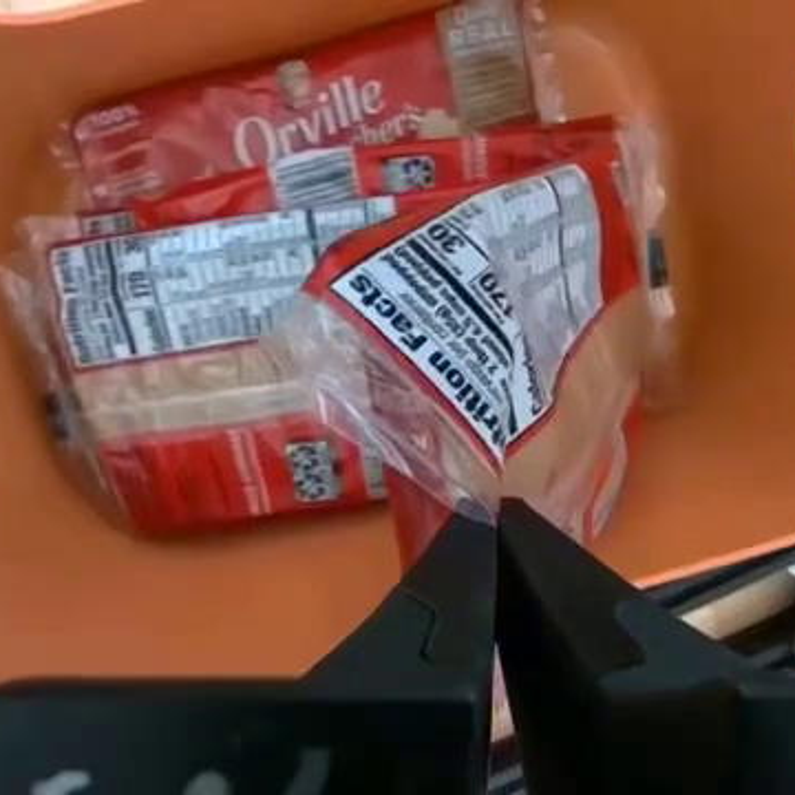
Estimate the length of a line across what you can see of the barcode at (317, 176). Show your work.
Physical span: about 2.6 cm
Edge pixels: (275, 183), (354, 171)
Apparent span = sqrt((354 - 275)^2 + (183 - 171)^2) = 80 px
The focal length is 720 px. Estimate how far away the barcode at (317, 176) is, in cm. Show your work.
Distance from the camera = focal length * physical span / apparent span = 720 * 2.6 / 80 = 23.4 cm
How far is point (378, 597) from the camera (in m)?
0.227
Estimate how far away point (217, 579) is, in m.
0.244
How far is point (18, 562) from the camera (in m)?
0.208
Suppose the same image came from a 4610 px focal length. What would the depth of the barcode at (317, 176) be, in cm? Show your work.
Distance from the camera = focal length * physical span / apparent span = 4610 * 2.6 / 80 = 149.8 cm
